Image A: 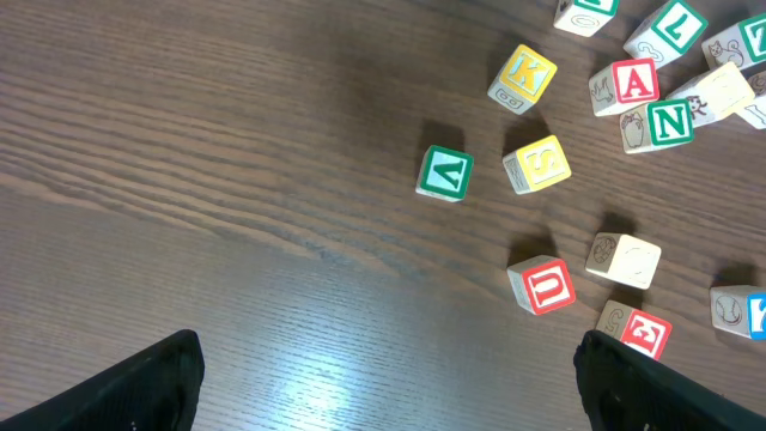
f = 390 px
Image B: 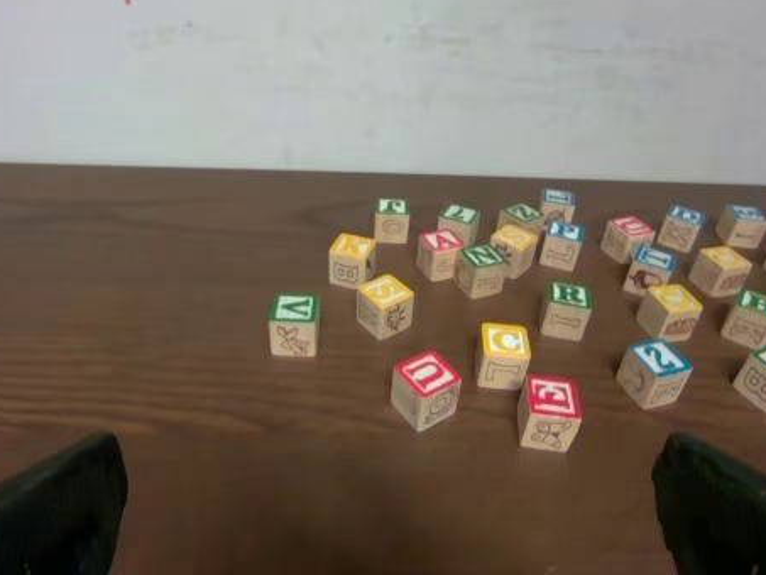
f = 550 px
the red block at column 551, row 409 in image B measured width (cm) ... 3.3
